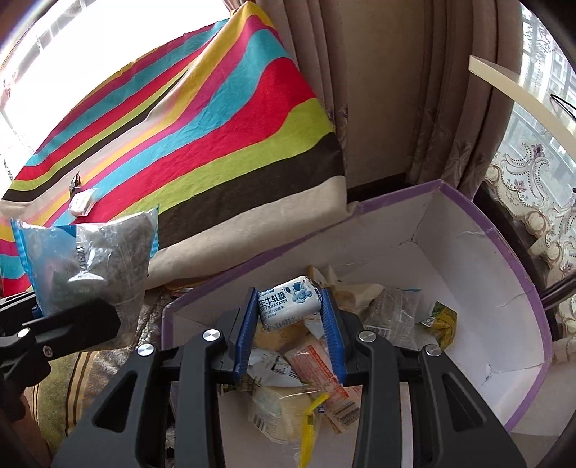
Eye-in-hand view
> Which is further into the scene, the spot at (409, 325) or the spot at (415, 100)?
the spot at (415, 100)
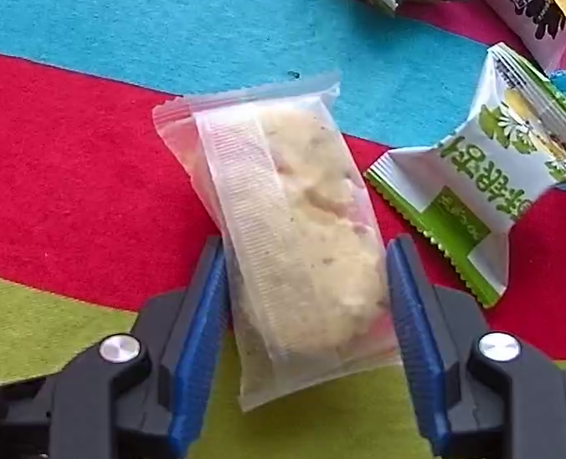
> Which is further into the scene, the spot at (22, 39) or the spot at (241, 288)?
the spot at (22, 39)
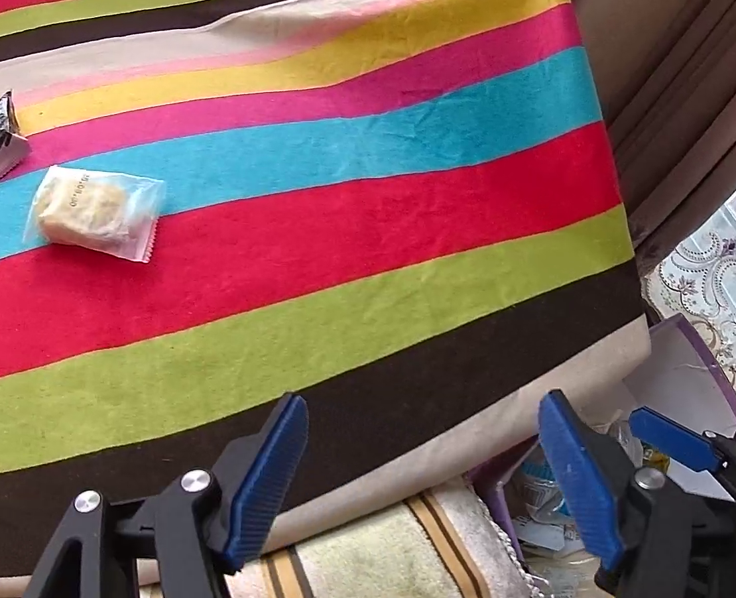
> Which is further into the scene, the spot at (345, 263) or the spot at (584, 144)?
the spot at (584, 144)
